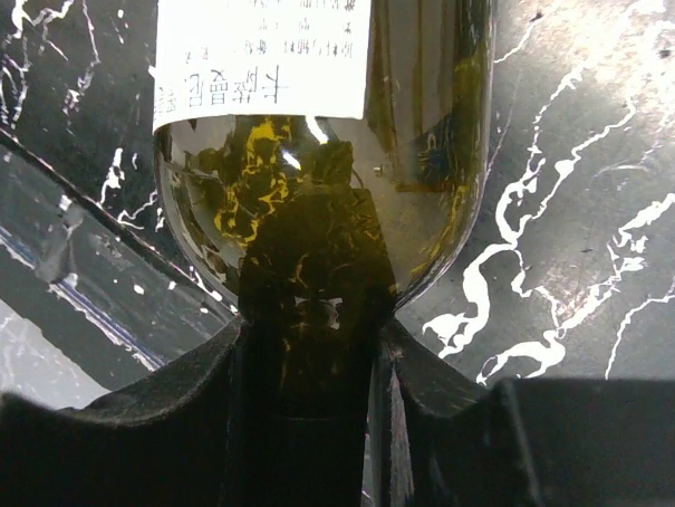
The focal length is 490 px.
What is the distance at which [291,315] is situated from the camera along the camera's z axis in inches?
3.95

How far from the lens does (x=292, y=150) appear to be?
0.084 metres

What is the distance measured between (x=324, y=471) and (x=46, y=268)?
31.8cm

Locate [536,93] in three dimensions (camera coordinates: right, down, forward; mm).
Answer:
(86, -69, 208)

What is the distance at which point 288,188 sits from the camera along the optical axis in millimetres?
87

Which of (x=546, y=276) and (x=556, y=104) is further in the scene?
(x=546, y=276)

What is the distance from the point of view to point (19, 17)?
288 millimetres

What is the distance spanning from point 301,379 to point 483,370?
0.574 feet

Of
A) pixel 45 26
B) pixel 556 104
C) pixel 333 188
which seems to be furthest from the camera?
pixel 45 26

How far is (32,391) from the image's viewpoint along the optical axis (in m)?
0.398

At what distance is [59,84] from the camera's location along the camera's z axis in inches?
11.54

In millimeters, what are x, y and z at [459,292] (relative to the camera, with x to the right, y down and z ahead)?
(62, 20, 246)

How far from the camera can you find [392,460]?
90 mm

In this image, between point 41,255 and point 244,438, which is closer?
point 244,438

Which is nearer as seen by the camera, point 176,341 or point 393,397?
point 393,397

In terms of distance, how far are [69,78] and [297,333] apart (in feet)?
0.886

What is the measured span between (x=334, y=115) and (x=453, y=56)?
2.6 cm

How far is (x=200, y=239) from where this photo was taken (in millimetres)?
99

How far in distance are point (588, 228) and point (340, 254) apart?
168 millimetres

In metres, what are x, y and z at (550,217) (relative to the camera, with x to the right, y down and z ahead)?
(0.098, -0.017, 0.221)

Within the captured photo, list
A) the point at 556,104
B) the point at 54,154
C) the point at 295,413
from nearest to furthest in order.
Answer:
the point at 295,413
the point at 556,104
the point at 54,154

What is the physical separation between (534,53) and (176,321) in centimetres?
25.7

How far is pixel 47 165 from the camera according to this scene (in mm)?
317
